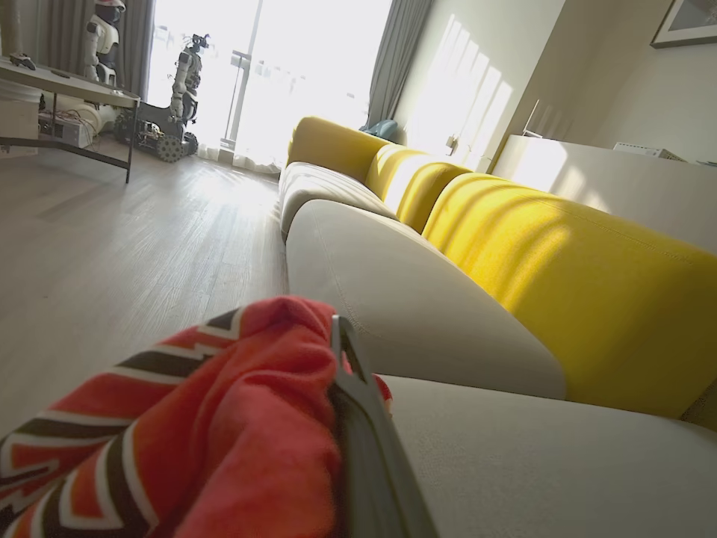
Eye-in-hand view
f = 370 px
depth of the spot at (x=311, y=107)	3814mm.
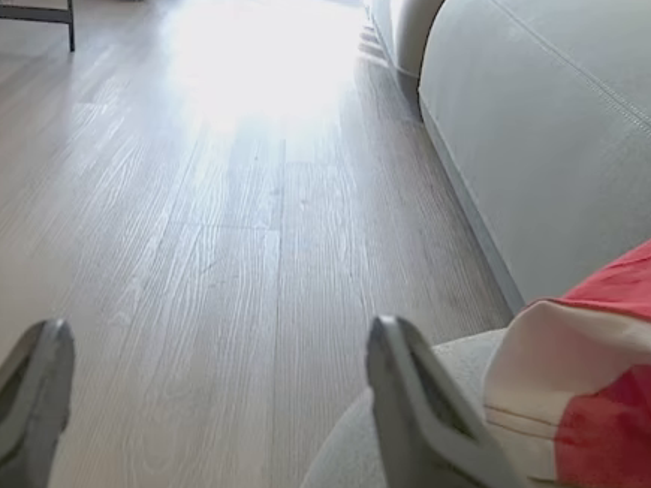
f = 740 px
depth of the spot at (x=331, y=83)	2007mm.
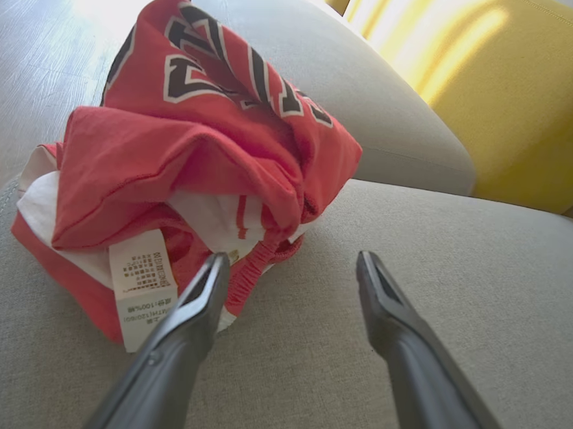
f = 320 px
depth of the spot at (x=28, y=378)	168mm.
